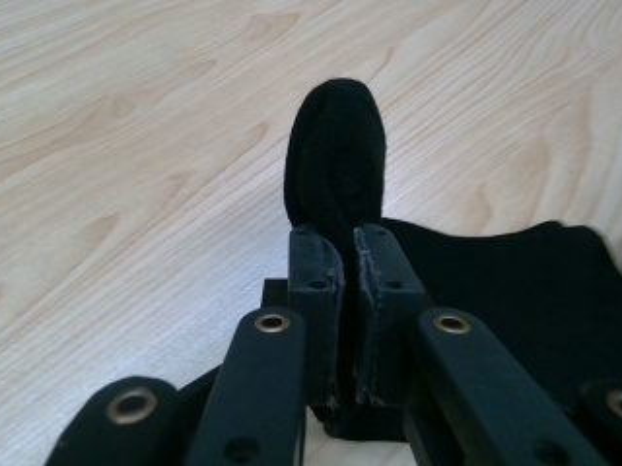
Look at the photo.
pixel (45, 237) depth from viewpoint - 168 mm.
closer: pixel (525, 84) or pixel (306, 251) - Pixel (306, 251).
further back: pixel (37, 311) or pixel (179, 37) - Pixel (179, 37).
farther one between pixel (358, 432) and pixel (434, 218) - Pixel (434, 218).
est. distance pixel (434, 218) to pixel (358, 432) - 99 mm.
